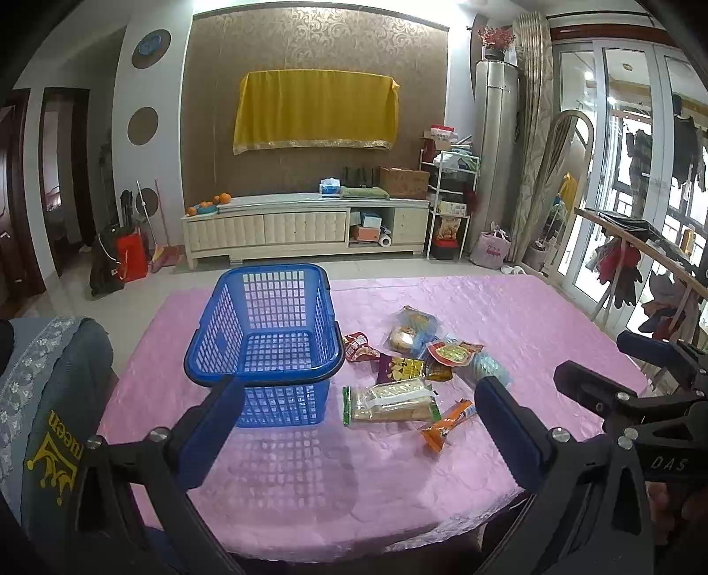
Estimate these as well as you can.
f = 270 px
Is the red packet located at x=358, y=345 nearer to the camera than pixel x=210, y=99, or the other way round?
red packet located at x=358, y=345
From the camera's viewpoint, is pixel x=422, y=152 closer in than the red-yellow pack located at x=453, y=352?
No.
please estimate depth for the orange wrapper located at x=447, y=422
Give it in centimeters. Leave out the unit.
33.7
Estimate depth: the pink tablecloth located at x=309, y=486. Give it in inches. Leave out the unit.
10.4
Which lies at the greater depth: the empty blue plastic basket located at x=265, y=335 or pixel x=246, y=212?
pixel x=246, y=212
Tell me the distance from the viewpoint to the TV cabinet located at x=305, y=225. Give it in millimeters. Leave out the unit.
1716
